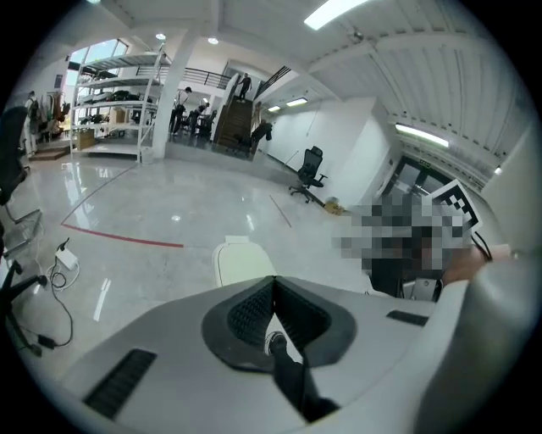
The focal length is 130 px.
* **depth order the black office chair at <308, 173> vs the staircase at <229, 119> - farther:** the staircase
* **sensor-to-spot at <231, 224> distance:** 1.20 m
* **farthest of the spot at <292, 263> and the spot at <247, 123>:** the spot at <247, 123>
* **Euclidean distance the black office chair at <308, 173> to the staircase at <229, 119>:** 4.53 m
